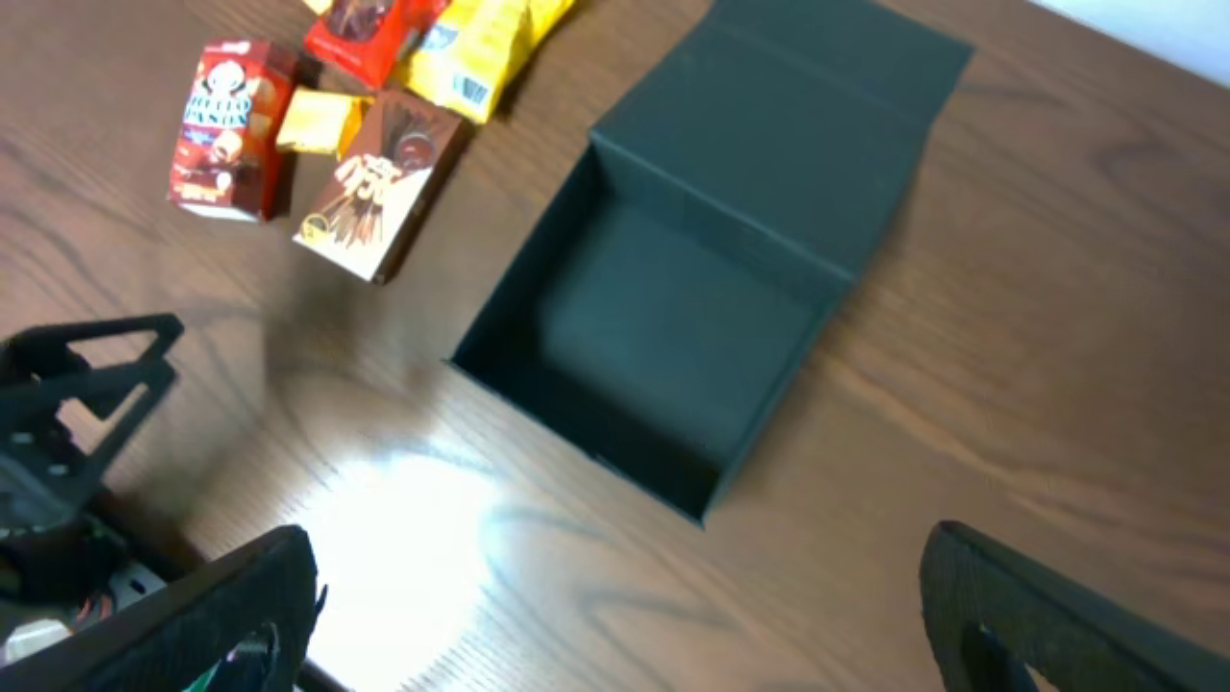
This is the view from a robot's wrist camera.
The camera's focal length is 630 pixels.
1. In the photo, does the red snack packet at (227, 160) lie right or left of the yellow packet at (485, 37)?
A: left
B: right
A
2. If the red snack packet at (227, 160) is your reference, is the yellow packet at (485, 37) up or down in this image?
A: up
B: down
A
